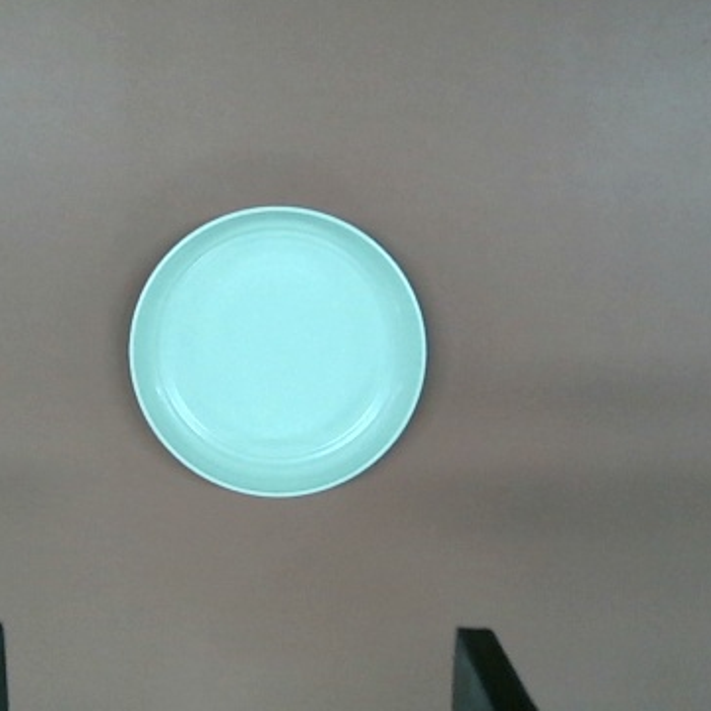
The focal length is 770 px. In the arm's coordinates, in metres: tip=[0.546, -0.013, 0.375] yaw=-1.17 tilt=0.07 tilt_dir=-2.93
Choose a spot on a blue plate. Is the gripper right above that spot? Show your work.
Blue plate: at (278, 333)
Spot straight below the gripper: (272, 354)
Error right in the image: about 0.004 m
Error up in the image: about 0.015 m
Image right, in the arm's axes = (cos(yaw), sin(yaw)) = (cos(-1.17), sin(-1.17)) = (0.390, -0.921)
Image up, in the arm's axes = (-sin(yaw), cos(yaw)) = (0.921, 0.390)
Move = error right * image right + error up * image up = 0.004 * (0.390, -0.921) + 0.015 * (0.921, 0.390) = (0.015, 0.002) m
New position = tip + move = (0.546, -0.013) + (0.015, 0.002) = (0.561, -0.011) m
Distance to move = sqrt(0.015^2 + 0.002^2) = 0.015 m
Lined up (within 0.02 m)? 0.015 < 0.02, so yes
